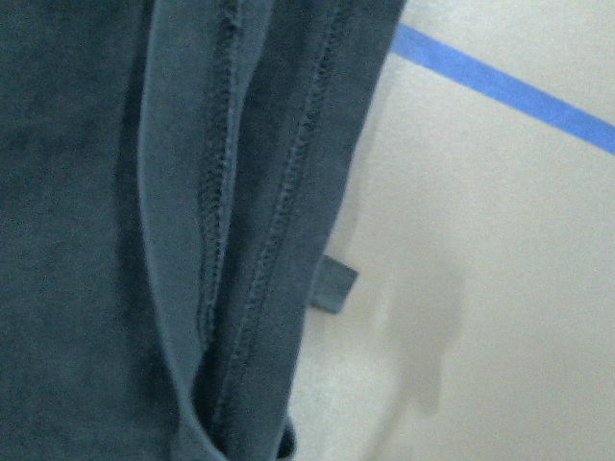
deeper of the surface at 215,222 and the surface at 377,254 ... the surface at 377,254
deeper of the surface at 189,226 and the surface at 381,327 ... the surface at 381,327
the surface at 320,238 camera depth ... 14.0 centimetres
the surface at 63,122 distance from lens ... 12.3 centimetres
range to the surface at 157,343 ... 13.3 centimetres
